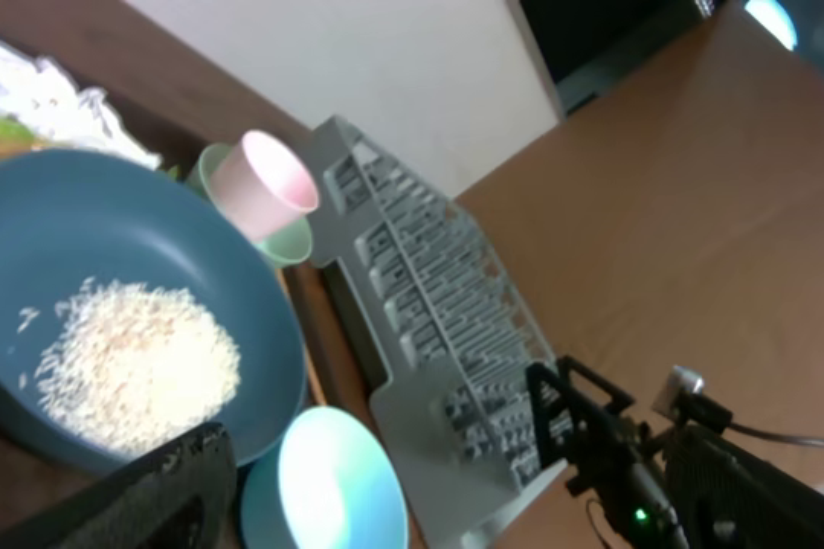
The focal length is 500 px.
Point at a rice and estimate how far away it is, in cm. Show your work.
Pixel: (135, 366)
Opposite edges: (58, 338), (229, 399)
Size in the image = √((229 − 58)² + (399 − 338)²) = 182 px
True size ≈ 10.2 cm
Distance from the camera = focal length × true size / size in the image = 500 × 10.2 / 182 = 28.0 cm
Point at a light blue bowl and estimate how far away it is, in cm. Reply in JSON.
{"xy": [330, 488], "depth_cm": 36.5}
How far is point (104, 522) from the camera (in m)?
0.061
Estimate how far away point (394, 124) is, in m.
0.867
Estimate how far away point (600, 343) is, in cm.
99.3
